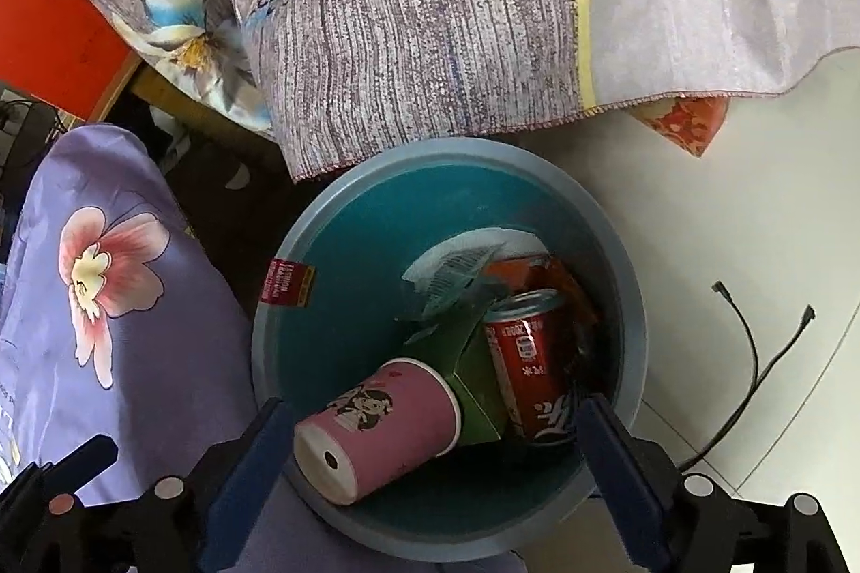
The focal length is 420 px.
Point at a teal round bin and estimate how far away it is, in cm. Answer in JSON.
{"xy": [373, 208], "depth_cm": 27.7}
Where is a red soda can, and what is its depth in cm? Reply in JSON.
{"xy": [526, 365], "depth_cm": 25.0}
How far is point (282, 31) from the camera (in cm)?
25.7
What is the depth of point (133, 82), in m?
0.380
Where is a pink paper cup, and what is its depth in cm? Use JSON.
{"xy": [380, 433], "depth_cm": 21.1}
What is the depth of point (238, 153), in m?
0.566
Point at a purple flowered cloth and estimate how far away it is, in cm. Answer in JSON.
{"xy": [87, 289], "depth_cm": 23.3}
